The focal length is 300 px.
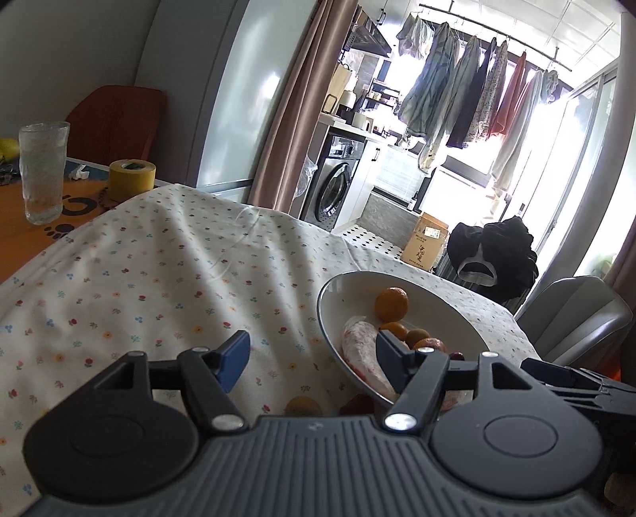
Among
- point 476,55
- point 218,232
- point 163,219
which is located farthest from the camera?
point 476,55

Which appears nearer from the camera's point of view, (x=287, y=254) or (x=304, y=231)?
(x=287, y=254)

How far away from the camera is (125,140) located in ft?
2.510

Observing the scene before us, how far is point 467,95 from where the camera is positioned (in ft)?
5.157

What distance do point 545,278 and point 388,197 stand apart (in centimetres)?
191.4

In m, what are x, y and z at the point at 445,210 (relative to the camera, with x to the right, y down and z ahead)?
(1.220, -0.514, 2.518)

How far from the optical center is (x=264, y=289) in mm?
306

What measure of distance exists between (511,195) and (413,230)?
0.890 meters

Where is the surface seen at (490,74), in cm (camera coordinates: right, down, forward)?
(121.2, -130.5, 143.4)

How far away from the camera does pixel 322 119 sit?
4.691 feet

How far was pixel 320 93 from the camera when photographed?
43.21 inches

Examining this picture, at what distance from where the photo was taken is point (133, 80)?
87.1 centimetres

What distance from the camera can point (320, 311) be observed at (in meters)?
0.252

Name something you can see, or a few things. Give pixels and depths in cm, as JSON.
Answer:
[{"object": "flowered tablecloth", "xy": [139, 271], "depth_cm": 26.3}]

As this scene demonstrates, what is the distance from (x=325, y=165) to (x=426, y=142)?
0.801 meters

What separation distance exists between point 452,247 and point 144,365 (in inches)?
49.54

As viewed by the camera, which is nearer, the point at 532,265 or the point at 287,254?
the point at 287,254

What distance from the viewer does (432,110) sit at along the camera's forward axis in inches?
68.24
